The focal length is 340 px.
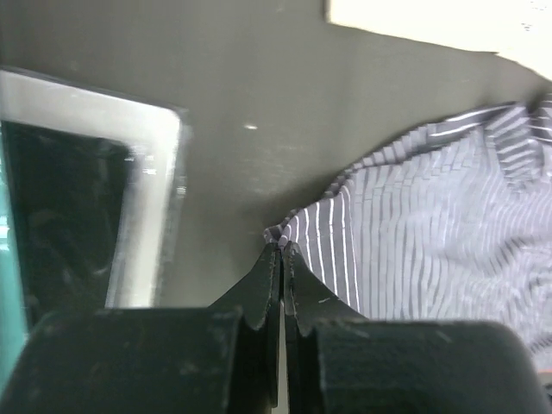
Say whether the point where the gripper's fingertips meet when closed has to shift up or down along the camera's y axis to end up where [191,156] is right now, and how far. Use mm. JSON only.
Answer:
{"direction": "up", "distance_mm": 40}

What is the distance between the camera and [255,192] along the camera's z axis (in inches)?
6.14

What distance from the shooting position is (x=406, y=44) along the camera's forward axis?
6.57 inches

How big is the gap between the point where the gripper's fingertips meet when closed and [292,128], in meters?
0.056

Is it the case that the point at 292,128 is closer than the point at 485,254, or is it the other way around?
the point at 292,128

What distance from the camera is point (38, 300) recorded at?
0.120 meters

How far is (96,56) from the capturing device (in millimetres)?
116

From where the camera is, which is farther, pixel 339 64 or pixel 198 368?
pixel 339 64

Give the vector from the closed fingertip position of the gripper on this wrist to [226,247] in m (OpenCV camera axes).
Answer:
(-0.026, -0.001, 0.008)

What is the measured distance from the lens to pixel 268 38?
13.8cm

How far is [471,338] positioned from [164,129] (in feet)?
0.400

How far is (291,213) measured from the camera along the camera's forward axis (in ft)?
0.546

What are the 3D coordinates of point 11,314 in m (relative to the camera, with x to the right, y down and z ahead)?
(-0.089, 0.035, 0.111)

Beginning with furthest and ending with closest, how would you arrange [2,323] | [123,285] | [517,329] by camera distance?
[517,329]
[123,285]
[2,323]

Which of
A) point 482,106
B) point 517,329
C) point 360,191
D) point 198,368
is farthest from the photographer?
point 517,329

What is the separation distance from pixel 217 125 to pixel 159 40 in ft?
0.122

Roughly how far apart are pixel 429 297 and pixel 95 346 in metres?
0.224

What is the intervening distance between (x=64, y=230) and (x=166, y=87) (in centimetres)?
6.4

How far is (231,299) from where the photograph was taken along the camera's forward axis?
8.5cm

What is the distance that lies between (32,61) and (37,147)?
2.8cm

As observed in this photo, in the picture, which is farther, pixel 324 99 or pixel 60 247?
pixel 324 99

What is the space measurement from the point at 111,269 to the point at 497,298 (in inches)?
10.58

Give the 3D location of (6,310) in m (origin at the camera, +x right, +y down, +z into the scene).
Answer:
(-0.090, 0.034, 0.110)

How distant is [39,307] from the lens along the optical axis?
0.121m

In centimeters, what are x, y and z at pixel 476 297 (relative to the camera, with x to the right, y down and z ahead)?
(14.3, 6.6, 24.3)

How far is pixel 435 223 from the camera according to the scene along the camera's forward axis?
0.205 metres

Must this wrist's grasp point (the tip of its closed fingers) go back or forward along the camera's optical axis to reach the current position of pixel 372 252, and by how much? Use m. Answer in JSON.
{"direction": "forward", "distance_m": 0.041}
